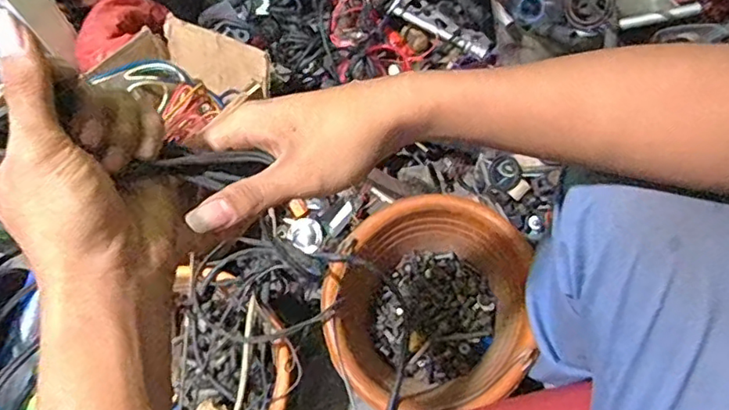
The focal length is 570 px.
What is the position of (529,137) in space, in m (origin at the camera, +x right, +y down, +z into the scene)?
(0.096, -0.040, 0.323)

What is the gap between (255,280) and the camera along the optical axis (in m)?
0.667

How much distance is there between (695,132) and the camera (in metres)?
0.290

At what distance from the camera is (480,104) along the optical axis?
0.320 meters

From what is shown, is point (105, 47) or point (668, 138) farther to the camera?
point (105, 47)

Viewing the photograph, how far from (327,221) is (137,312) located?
0.587 meters

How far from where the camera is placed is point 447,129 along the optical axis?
32.8cm

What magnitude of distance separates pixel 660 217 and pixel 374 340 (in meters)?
0.486

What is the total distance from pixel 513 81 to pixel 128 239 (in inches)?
8.54

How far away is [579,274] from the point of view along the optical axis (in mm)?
418

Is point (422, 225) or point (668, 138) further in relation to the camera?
point (422, 225)

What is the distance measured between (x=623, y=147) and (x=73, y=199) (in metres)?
0.278

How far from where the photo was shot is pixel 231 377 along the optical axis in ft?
2.322

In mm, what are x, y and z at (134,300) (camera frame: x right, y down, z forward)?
(-107, 44, 275)

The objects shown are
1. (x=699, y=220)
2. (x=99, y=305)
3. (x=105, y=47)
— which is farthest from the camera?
(x=105, y=47)

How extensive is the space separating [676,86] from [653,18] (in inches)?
19.81

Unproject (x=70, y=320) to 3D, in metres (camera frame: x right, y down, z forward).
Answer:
(-0.129, 0.050, 0.261)

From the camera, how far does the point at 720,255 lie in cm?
33.6

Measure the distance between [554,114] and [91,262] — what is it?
0.247 meters

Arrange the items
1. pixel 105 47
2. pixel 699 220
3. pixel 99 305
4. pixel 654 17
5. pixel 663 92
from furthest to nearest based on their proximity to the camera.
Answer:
pixel 105 47, pixel 654 17, pixel 699 220, pixel 663 92, pixel 99 305

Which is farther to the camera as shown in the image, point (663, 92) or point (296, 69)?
point (296, 69)

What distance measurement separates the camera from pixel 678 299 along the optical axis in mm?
353

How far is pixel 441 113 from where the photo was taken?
0.323m
